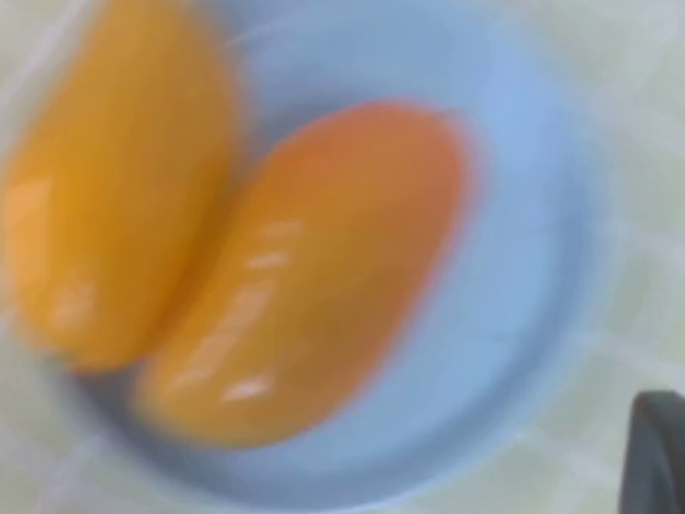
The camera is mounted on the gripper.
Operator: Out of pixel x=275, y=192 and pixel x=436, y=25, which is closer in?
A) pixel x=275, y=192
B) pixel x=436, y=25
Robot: A) pixel x=275, y=192
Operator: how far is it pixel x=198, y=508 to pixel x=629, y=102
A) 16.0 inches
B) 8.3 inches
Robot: B) 8.3 inches
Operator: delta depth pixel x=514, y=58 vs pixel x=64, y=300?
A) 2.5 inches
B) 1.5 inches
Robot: A) 2.5 inches
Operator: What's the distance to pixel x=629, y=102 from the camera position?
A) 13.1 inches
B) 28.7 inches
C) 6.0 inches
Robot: A) 13.1 inches
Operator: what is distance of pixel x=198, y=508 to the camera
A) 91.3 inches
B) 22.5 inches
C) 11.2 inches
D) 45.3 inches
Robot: C) 11.2 inches
